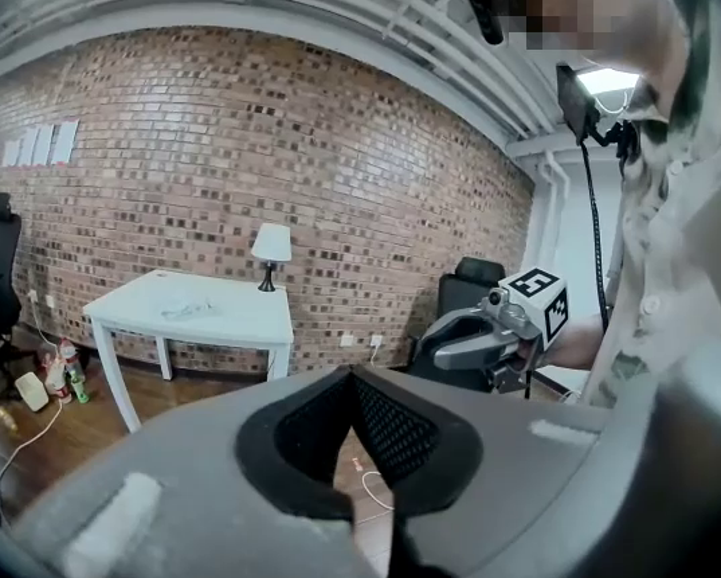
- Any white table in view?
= yes
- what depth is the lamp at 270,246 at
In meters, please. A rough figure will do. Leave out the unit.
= 0.9
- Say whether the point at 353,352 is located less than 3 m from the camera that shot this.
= yes
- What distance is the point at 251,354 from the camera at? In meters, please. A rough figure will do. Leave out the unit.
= 1.2
